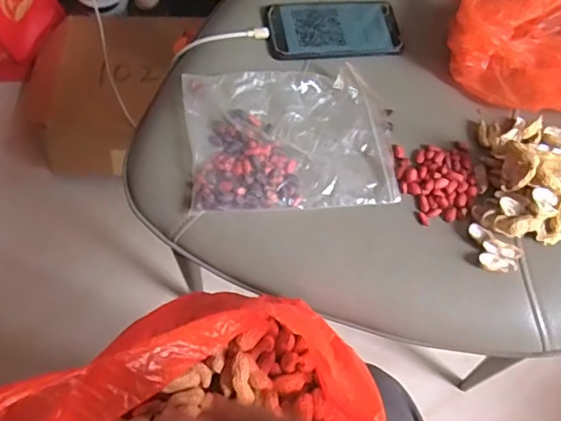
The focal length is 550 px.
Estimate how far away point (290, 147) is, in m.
0.491
